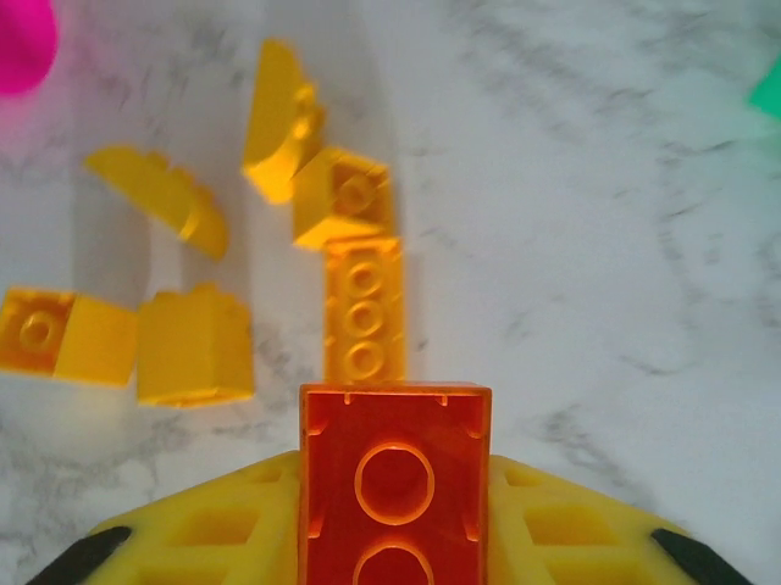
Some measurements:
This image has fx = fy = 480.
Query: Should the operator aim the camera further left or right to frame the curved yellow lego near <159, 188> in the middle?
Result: left
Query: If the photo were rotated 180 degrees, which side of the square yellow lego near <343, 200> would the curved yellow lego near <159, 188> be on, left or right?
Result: right
